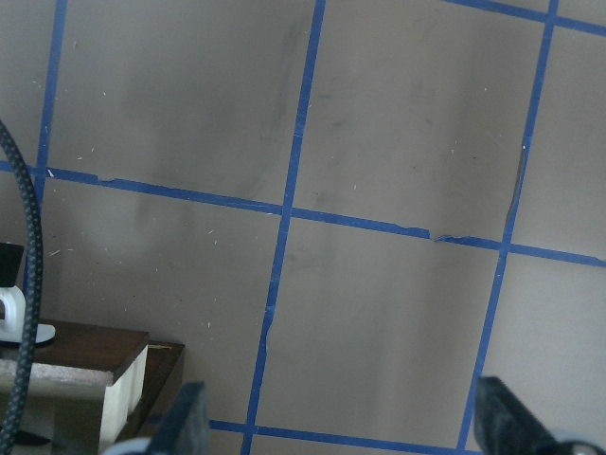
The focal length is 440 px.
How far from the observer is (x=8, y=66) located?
40.9 centimetres

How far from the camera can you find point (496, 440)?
0.13 meters

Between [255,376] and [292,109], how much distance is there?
0.28 meters

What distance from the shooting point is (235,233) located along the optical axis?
0.44 m

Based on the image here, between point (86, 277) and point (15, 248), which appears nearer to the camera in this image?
point (15, 248)

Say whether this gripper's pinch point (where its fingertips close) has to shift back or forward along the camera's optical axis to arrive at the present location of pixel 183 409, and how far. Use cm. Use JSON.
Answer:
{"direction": "back", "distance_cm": 3.5}

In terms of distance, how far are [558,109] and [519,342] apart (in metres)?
0.25

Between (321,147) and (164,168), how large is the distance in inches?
6.12

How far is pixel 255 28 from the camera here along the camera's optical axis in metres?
0.42

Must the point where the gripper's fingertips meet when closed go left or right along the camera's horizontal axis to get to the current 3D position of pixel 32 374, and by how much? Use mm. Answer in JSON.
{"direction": "left", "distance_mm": 201}

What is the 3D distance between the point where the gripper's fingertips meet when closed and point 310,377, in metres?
0.32

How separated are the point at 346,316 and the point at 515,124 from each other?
262 millimetres

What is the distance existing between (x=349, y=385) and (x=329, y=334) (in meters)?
0.06

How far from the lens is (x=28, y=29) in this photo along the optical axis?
1.335 ft

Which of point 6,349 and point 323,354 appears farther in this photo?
point 323,354

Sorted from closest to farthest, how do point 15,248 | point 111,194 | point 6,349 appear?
1. point 15,248
2. point 6,349
3. point 111,194

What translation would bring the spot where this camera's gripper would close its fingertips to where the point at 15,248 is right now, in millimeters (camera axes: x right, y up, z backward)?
(-200, 45, -125)

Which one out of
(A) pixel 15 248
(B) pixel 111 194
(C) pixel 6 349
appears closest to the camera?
(A) pixel 15 248

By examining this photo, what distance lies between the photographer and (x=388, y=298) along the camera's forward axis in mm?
459

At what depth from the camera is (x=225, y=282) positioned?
0.45 m

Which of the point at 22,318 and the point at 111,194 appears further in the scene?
the point at 111,194

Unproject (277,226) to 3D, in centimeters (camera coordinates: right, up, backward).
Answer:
(-2.6, 0.3, -44.3)

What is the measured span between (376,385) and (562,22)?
0.42 metres

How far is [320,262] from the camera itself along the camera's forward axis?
450 mm

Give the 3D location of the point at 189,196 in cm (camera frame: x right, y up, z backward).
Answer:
(-11.3, 3.2, -43.4)

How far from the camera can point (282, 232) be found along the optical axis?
1.457ft

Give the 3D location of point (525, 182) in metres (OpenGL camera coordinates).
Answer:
(0.230, 0.048, -0.455)
